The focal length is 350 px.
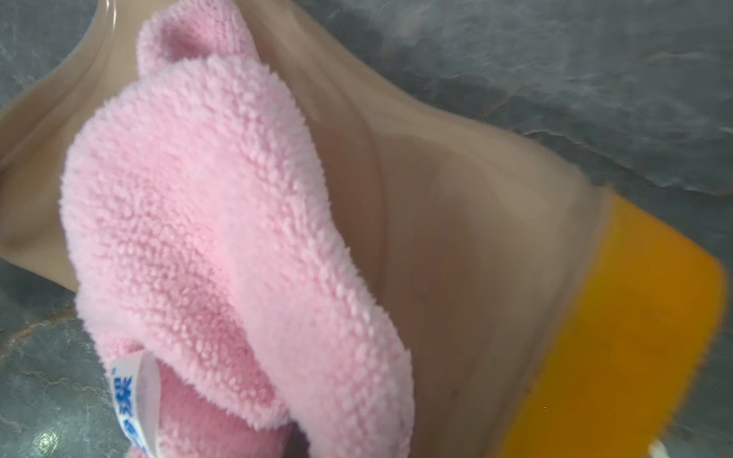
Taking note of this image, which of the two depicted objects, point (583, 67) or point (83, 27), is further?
point (83, 27)

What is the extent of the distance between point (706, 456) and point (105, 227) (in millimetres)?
204

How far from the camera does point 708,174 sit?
0.446 ft

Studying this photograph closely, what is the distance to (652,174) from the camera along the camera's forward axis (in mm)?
138

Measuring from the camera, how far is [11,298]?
0.620 ft

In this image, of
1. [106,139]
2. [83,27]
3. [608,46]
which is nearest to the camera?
[106,139]

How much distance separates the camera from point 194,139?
0.071 meters

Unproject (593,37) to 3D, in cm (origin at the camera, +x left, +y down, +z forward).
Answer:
(-8.5, -6.8, 14.0)

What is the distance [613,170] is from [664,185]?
0.056ft

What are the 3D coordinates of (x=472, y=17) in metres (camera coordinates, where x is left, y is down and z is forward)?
(-0.042, -0.081, 0.146)

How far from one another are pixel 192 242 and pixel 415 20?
12.6 cm

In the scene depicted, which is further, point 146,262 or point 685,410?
point 685,410

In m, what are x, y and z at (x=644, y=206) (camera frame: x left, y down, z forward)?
(-0.101, -0.008, 0.139)

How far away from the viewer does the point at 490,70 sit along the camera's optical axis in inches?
5.72

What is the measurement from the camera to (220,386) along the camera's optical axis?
0.271ft

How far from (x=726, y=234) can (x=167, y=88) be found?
181mm

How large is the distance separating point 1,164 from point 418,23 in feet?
0.641

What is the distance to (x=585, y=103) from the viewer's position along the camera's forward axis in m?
0.141

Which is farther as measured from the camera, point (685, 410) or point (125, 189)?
point (685, 410)

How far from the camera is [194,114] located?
0.227ft

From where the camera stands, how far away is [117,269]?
78 mm

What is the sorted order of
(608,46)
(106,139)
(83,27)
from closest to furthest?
1. (106,139)
2. (608,46)
3. (83,27)

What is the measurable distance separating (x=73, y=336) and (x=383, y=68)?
208 mm
